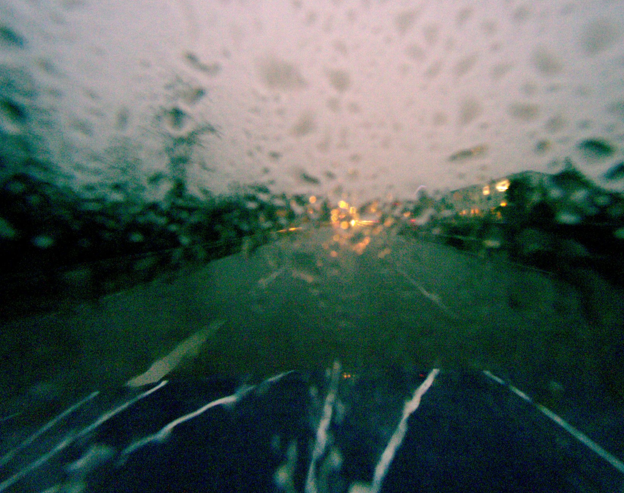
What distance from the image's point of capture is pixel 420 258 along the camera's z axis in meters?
11.7

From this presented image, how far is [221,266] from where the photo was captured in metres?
12.5

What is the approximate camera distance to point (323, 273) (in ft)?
30.6

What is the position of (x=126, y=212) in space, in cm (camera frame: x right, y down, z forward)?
(-3757, -725, 6307)

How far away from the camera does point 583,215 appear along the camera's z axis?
22.8m

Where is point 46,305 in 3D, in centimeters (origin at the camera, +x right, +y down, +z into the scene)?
(-639, 140, 784)

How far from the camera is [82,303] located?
7624mm

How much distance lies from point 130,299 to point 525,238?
12985 mm

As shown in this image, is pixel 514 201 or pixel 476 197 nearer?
pixel 514 201

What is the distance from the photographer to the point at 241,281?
8.89 meters

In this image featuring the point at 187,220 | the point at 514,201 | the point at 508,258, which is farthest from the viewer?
the point at 514,201

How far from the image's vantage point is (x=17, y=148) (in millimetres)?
31706

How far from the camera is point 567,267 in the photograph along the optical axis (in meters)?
7.72

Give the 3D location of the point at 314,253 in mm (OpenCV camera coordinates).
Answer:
(190, 313, 15635)

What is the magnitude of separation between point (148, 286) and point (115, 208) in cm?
6606

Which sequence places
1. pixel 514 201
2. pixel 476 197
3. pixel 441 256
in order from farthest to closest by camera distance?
pixel 476 197, pixel 514 201, pixel 441 256

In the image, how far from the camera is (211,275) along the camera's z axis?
10.2 meters

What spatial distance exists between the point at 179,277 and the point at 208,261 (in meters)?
3.96

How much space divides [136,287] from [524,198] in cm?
6905

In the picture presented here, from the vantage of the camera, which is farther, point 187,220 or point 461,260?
point 187,220

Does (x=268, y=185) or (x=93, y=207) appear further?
(x=268, y=185)

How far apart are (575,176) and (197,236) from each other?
7248 cm

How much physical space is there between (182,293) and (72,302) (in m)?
2.61
